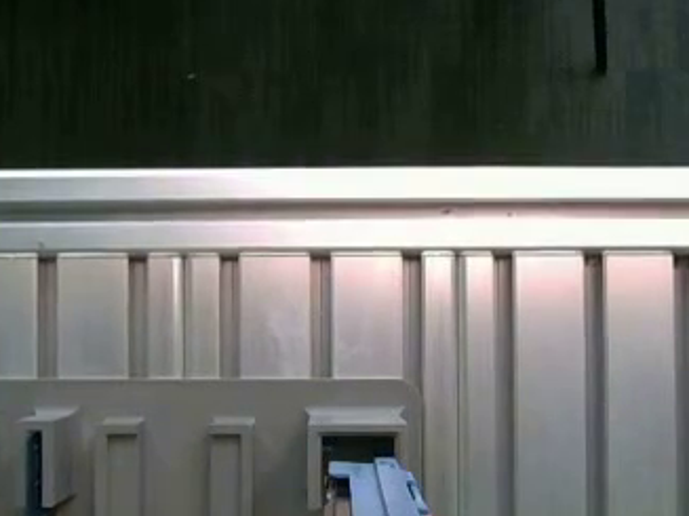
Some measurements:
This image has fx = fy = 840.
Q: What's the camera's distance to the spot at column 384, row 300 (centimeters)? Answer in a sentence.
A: The spot at column 384, row 300 is at a depth of 36.3 centimeters.
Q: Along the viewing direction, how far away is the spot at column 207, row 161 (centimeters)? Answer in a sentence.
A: The spot at column 207, row 161 lies at roughly 119.8 centimeters from the camera.
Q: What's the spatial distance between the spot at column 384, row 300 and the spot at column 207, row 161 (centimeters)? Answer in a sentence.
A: The spot at column 207, row 161 lies at a distance from the spot at column 384, row 300 of about 87.5 centimeters.
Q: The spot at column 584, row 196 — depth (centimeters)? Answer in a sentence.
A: The z-distance from the camera to the spot at column 584, row 196 is 36.8 centimeters.
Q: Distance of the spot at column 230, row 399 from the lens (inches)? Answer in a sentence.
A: From where the picture was taken, the spot at column 230, row 399 is about 13.7 inches away.
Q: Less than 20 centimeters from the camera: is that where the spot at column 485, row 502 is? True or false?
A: false
